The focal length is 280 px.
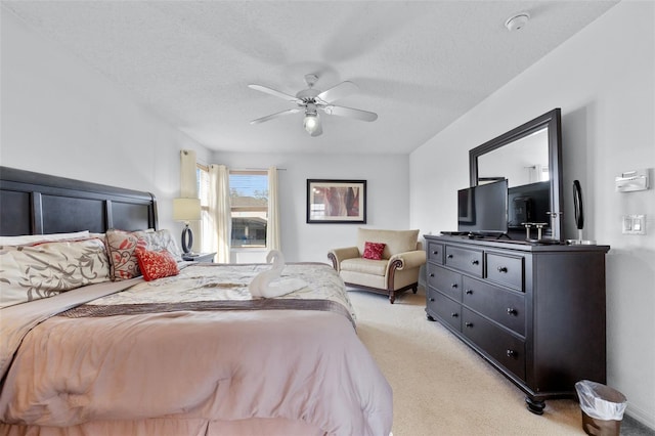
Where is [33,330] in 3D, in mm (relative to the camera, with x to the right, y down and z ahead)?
(-1186, 452, 1113)

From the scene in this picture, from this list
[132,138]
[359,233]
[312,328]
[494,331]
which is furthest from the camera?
[359,233]

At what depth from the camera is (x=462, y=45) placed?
2.03 meters

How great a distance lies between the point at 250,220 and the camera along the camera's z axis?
5.30m

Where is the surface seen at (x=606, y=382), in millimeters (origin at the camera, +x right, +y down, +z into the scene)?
(1746, 1028, 1729)

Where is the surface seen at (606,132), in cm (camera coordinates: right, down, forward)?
(177, -54, 175)

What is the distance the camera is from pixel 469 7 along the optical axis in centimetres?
167

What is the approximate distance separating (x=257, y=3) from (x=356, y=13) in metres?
0.60

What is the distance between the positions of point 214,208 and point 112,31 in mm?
3288

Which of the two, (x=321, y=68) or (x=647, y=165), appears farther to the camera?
(x=321, y=68)

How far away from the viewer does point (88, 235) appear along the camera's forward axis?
2041mm

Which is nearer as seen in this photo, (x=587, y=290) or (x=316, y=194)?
(x=587, y=290)

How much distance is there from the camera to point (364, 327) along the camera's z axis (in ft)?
9.79

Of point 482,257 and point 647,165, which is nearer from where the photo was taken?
point 647,165

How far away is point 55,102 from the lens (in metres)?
2.02

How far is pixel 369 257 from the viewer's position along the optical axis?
457 centimetres

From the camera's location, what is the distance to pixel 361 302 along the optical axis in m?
3.88

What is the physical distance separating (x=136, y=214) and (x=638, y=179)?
395cm

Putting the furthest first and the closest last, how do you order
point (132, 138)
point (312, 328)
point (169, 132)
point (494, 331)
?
point (169, 132) → point (132, 138) → point (494, 331) → point (312, 328)

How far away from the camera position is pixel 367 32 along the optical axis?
1.88 m

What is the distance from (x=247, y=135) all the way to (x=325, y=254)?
8.47ft

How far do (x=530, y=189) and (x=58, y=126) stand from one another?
3.66 meters

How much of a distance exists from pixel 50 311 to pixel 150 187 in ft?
7.57
